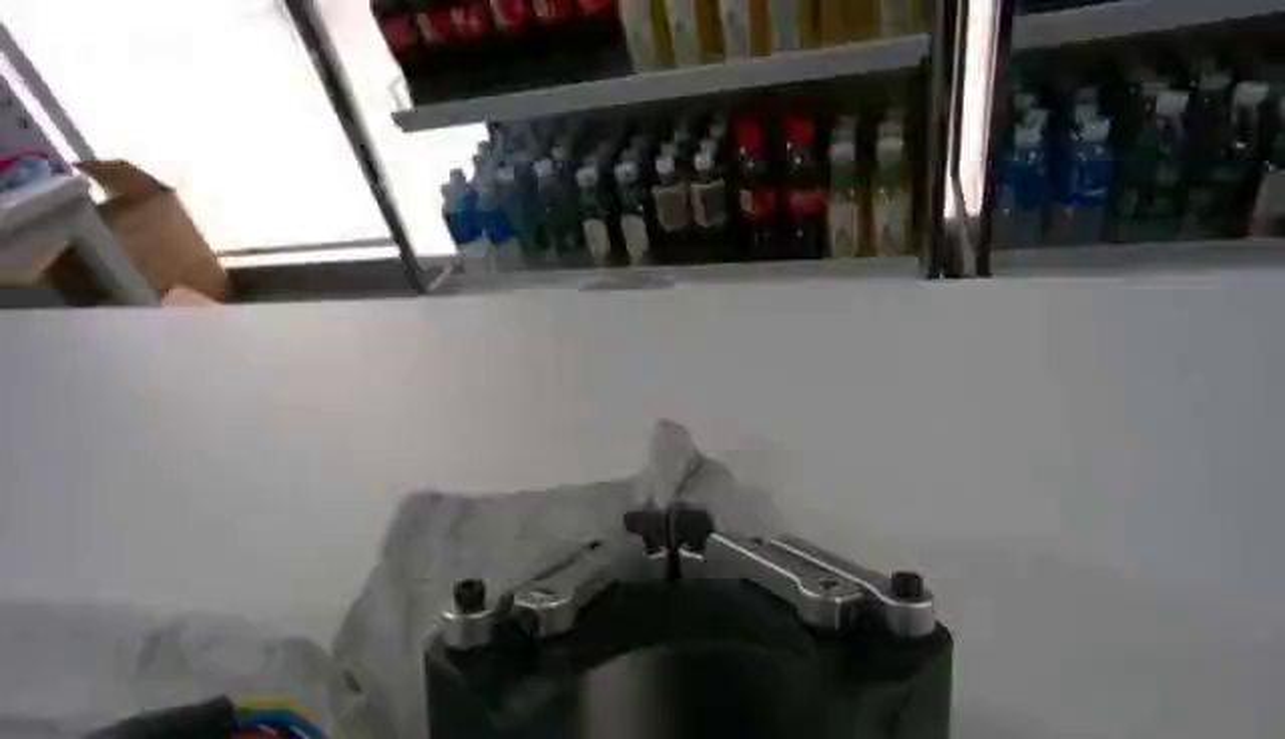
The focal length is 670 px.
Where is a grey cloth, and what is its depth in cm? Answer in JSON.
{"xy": [492, 537], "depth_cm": 23.7}
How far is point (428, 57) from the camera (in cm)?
113.2
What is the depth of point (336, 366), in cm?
37.5
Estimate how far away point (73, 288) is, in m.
2.067
